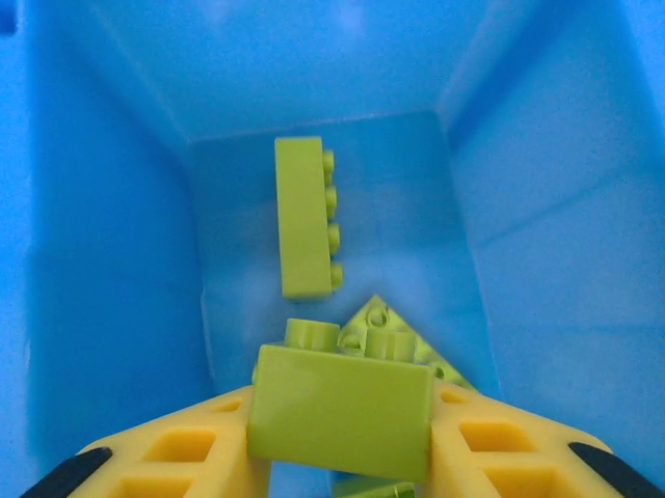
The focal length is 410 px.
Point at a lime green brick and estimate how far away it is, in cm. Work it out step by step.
Location: (303, 166)
Opposite edges: (303, 137), (312, 296)
Span in pixels = √((312 − 303)² + (296 − 137)²) = 159 px
True span ≈ 6.4 cm
Distance = focal length × true span / span in pixels = 410 × 6.4 / 159 = 16.5 cm
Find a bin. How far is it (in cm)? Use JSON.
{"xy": [490, 127], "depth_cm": 15.5}
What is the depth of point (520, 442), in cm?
6.8
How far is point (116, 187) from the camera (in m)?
0.113
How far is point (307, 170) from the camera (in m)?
0.162
